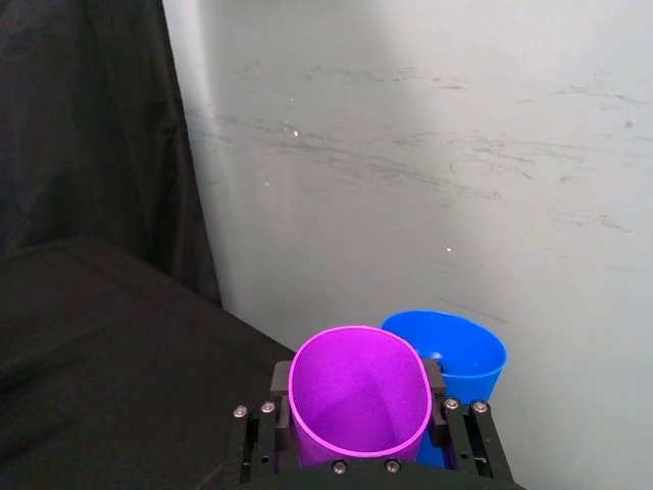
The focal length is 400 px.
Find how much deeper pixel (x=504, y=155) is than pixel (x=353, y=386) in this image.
Roughly 0.361 m
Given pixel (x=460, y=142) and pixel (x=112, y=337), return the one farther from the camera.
Pixel (x=460, y=142)
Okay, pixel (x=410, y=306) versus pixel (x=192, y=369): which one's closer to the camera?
Pixel (x=192, y=369)
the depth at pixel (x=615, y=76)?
Roughly 0.432 m
